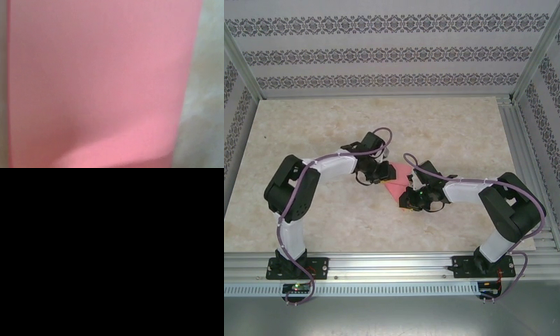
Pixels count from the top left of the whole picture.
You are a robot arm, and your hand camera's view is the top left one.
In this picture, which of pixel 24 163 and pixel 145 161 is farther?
pixel 145 161

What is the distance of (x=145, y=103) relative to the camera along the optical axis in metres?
0.129

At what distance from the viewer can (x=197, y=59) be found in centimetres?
14.5

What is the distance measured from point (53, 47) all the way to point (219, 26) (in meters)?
0.102

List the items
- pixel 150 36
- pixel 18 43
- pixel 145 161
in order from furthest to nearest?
pixel 145 161, pixel 150 36, pixel 18 43

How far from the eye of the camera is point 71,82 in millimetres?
102

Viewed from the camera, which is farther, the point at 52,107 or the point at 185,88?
the point at 185,88

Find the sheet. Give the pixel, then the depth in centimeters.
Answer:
[101, 78], 11.0 centimeters

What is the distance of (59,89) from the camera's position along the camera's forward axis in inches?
3.93

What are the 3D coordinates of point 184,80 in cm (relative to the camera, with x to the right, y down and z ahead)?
(4.1, -0.2, 14.3)

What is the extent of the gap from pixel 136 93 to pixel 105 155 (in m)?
0.034

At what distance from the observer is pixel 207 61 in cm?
15.1

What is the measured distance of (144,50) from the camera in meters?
0.120

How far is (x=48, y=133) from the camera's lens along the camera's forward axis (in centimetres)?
10.1

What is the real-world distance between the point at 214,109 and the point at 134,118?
7.0 centimetres

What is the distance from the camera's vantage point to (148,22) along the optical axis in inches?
4.65

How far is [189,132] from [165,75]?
0.048 meters

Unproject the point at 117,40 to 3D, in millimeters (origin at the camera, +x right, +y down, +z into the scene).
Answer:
(2, -18, 110)
